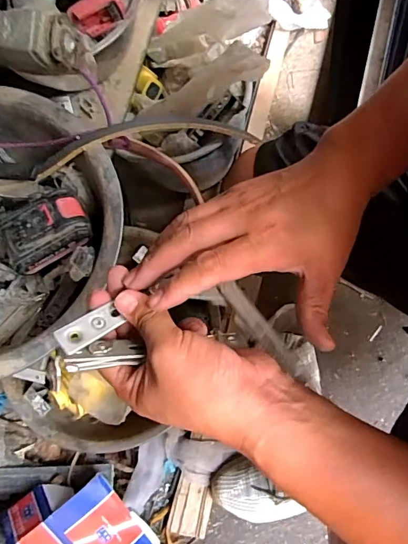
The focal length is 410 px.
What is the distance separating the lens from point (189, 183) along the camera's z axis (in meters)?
0.70

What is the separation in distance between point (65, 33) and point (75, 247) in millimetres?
256

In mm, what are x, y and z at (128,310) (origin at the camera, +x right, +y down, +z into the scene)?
(-54, 30, 312)

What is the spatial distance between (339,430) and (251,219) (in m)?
0.16

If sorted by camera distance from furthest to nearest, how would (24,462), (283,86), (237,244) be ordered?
1. (283,86)
2. (24,462)
3. (237,244)

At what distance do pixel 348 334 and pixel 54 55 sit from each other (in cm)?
68.7

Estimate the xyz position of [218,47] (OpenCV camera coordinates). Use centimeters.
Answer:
(3.3, -37.9, 72.2)

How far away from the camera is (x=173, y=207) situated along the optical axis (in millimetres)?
914

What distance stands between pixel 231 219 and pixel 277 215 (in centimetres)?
3.3

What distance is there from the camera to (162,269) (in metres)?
0.31

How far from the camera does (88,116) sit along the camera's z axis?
69.4cm

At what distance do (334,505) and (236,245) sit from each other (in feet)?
0.58

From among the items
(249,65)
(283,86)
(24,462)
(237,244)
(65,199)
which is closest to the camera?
(237,244)

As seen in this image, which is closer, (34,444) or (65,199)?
(65,199)

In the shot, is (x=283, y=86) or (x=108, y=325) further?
(x=283, y=86)

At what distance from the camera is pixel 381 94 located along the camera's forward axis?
1.117 ft

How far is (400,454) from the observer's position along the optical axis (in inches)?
9.81

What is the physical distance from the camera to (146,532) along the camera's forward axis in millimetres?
703

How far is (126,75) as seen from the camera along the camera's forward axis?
0.70 metres

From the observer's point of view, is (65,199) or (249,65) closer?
(65,199)

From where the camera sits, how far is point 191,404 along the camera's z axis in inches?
10.43

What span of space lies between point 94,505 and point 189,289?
554 mm

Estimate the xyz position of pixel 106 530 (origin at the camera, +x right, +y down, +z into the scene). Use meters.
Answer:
(-0.154, 0.426, 0.673)
